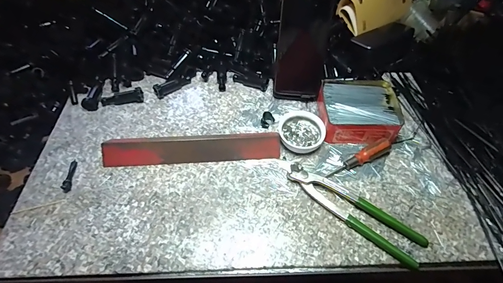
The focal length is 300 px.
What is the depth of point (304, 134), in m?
0.47
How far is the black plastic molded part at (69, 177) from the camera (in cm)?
42.9
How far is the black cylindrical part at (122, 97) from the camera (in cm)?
51.6
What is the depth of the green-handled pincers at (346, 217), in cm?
41.2
